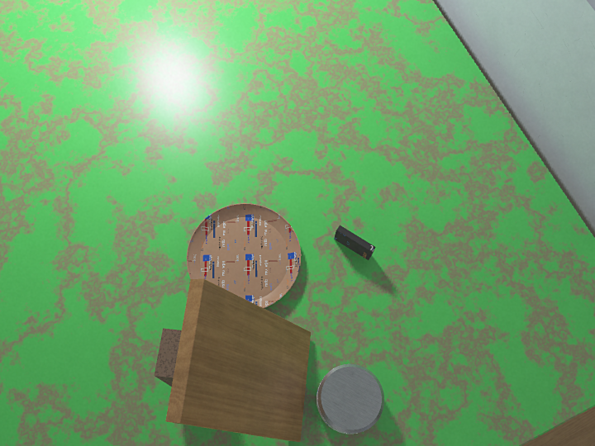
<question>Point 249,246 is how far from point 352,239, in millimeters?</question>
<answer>~147 millimetres</answer>
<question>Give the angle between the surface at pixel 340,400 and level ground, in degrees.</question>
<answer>~0°</answer>
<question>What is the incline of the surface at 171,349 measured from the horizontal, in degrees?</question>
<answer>~0°</answer>
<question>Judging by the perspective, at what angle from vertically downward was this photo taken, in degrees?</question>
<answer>~21°</answer>
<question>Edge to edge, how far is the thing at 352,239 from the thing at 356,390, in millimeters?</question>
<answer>~153 millimetres</answer>
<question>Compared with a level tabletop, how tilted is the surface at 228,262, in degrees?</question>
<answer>~0°</answer>
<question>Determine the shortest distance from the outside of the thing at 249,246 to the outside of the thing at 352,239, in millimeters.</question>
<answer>~52 millimetres</answer>
